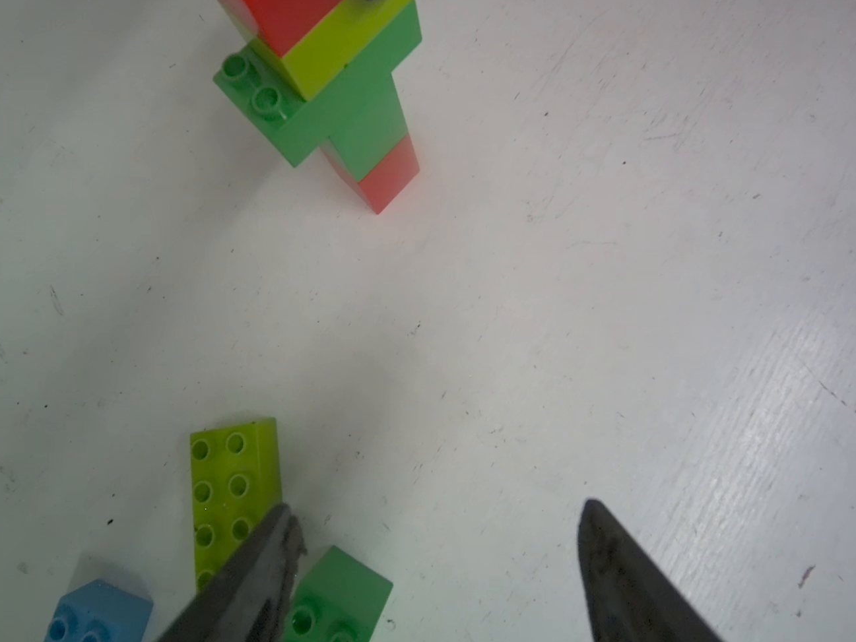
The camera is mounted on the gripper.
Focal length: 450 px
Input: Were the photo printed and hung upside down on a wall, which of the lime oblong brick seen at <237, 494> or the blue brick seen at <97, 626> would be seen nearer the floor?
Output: the lime oblong brick
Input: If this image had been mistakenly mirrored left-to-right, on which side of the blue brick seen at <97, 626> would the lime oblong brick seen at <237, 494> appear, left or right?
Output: left
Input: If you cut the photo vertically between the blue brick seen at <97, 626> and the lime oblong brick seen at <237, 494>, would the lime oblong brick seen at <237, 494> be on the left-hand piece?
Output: no
